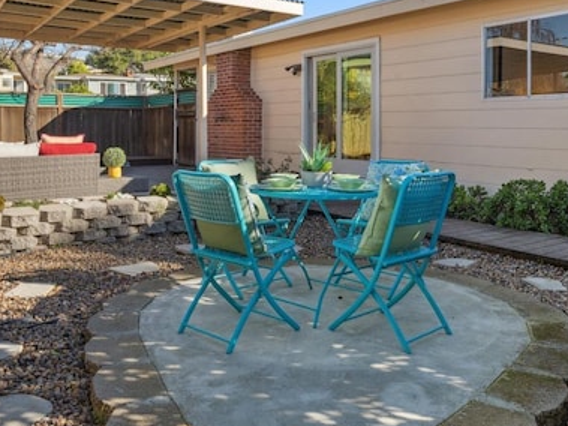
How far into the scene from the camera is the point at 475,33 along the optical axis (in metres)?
6.65

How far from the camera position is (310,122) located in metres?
9.08

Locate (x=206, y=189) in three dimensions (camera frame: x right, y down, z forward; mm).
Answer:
(-385, -116, 2912)

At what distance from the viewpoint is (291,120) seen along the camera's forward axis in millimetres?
9397

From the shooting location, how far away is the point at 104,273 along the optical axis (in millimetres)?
4565

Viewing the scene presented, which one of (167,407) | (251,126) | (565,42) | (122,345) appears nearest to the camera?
(167,407)

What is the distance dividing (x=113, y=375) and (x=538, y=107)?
5231mm

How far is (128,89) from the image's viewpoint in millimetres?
30928

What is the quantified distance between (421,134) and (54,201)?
4396 millimetres

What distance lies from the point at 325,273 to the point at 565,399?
220 cm

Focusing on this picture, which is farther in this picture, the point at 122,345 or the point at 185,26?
the point at 185,26

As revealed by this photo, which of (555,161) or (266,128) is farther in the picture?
(266,128)

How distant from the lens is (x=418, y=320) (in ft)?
10.8

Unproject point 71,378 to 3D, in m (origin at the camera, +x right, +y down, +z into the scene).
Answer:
(-0.95, 0.74, 2.68)

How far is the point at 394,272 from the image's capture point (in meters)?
4.40

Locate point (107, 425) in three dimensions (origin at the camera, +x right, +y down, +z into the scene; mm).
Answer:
(-612, 731, 2080)

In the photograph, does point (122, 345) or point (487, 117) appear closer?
point (122, 345)

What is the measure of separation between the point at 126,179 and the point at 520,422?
5.99 m

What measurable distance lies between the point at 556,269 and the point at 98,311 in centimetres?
350

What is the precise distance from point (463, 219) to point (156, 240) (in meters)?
3.41

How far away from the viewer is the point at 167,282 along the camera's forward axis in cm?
402

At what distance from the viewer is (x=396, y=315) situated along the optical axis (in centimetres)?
339

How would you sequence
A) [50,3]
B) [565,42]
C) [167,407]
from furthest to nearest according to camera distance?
[50,3], [565,42], [167,407]
